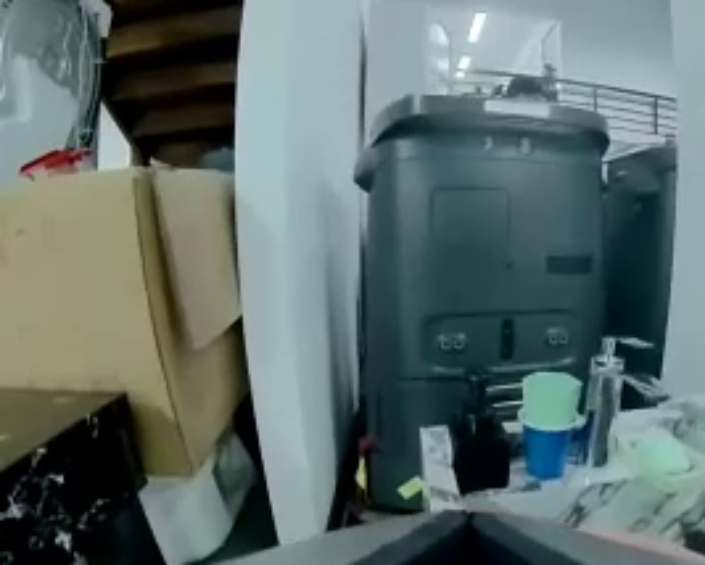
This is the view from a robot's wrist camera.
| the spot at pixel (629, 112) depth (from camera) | 392.4 cm. |
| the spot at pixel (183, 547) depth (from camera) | 89.0 cm. |
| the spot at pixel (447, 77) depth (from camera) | 187.1 cm. |
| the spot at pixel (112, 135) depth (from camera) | 237.4 cm. |
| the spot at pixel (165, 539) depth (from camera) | 87.6 cm. |
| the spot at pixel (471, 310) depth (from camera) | 78.2 cm. |
